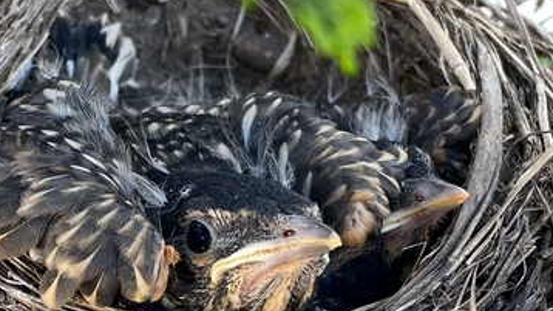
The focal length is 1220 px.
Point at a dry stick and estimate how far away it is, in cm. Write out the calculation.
Position in the image: (474, 184)
Edges: (422, 296), (487, 51)
Apparent size = sqrt((487 - 422)^2 + (296 - 51)^2) = 253 px
Real size: about 5.4 cm
Distance = focal length * real size / apparent size = 1220 * 5.4 / 253 = 26.0 cm
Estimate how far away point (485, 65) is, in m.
0.283
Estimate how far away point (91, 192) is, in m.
0.235
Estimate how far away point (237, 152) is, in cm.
28.1
